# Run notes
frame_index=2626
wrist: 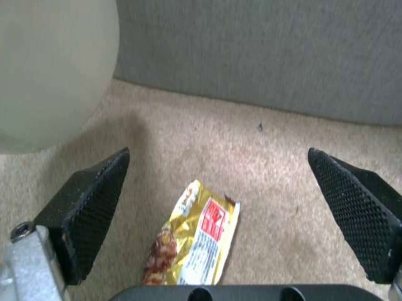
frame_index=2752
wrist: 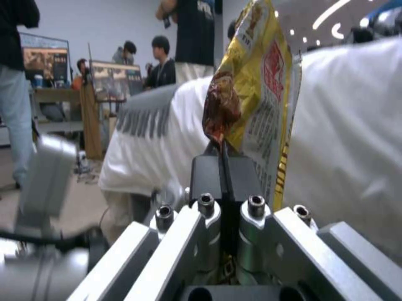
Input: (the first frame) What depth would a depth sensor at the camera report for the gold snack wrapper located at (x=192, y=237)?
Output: 0.231 m
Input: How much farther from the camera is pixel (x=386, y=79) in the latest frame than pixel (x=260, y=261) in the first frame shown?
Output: 0.066 m
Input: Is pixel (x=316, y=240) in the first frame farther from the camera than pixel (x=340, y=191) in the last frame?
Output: no
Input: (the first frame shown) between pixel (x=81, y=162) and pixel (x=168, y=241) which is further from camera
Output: pixel (x=81, y=162)
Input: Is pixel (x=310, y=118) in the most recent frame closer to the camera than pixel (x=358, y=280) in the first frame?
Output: no
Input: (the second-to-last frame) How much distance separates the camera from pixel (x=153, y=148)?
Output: 0.325 m
